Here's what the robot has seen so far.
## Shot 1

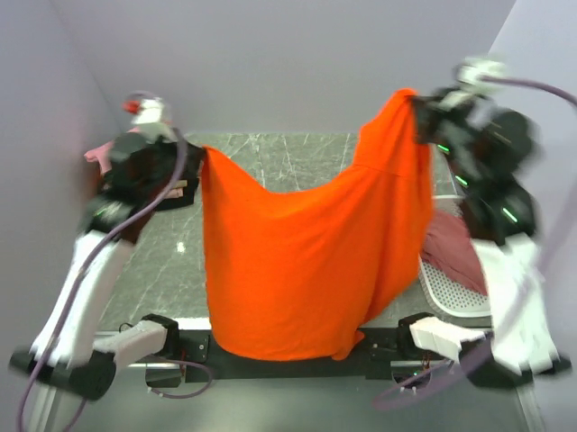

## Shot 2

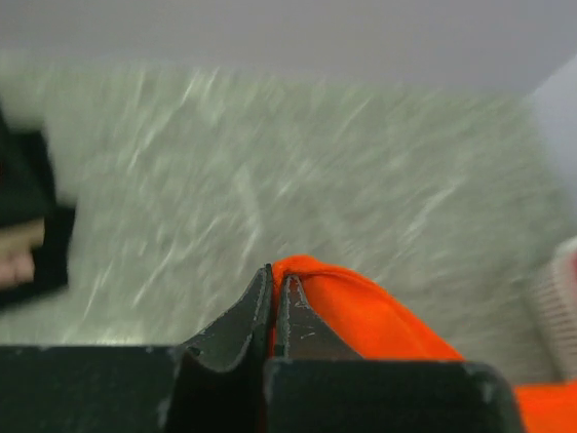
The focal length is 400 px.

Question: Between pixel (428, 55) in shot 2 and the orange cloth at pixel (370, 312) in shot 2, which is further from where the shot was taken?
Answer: pixel (428, 55) in shot 2

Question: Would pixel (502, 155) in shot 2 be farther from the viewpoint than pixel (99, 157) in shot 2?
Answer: yep

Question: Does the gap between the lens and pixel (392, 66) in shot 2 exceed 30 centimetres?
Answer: yep

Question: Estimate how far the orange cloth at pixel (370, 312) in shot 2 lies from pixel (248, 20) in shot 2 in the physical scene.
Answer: about 51.1 centimetres

